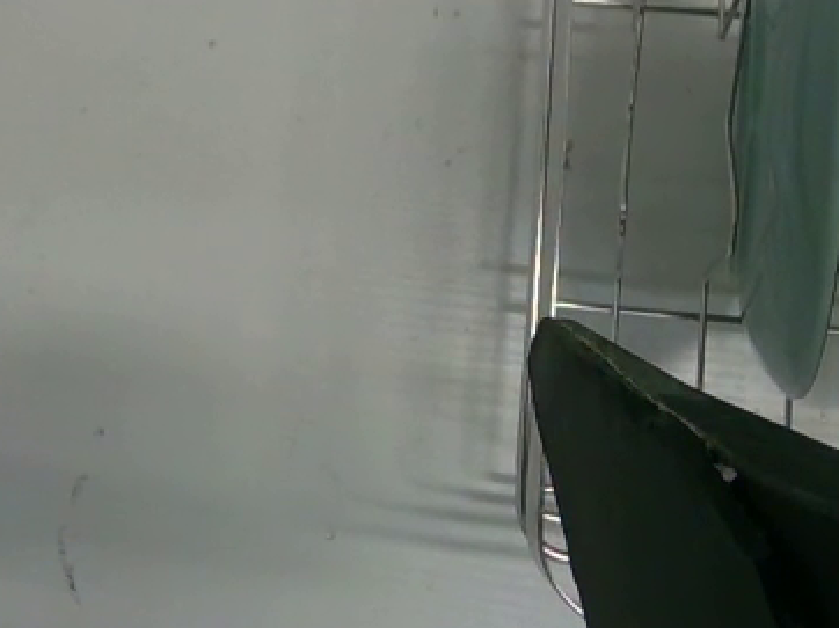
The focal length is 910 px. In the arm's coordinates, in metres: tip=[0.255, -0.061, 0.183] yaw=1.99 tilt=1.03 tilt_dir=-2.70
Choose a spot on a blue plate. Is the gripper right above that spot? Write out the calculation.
Blue plate: at (803, 24)
Spot straight below the gripper: (297, 357)
Error right in the picture ≈ 0.120 m
Error up in the picture ≈ 0.070 m
Picture right, in the arm's axes = (cos(yaw), sin(yaw)) = (cos(1.99), sin(1.99)) = (-0.407, 0.913)
Picture up, in the arm's axes = (-sin(yaw), cos(yaw)) = (-0.913, -0.407)
Move = error right × picture right + error up × picture up = 0.120 × (-0.407, 0.913) + 0.070 × (-0.913, -0.407) = (-0.113, 0.081) m
Target = tip + move = (0.255, -0.061) + (-0.113, 0.081) = (0.142, 0.020) m
Length of the move = √((-0.113)² + 0.081²) = 0.139 m
Lined up (within 0.02 m)? 0.139 ≥ 0.02, so no
